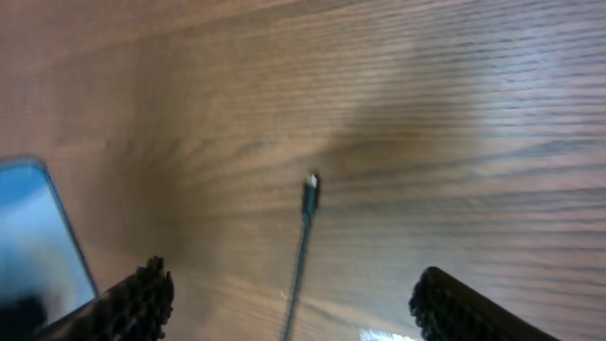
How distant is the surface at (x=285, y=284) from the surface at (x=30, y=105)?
14.3 in.
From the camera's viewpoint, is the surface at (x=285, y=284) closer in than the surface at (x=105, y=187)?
Yes.
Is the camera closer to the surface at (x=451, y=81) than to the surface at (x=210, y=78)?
Yes.
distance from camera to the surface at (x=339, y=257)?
8.5 in.
